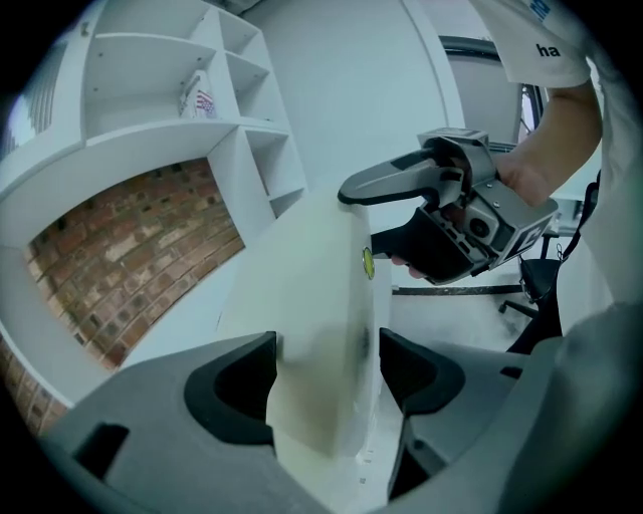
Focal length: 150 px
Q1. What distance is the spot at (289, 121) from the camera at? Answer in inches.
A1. 22.1

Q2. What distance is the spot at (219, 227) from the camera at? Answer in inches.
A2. 22.9

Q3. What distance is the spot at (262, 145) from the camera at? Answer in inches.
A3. 22.0

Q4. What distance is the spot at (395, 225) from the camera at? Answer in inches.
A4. 27.8

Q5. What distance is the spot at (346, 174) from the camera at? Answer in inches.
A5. 25.8

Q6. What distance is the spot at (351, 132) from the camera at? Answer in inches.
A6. 21.5

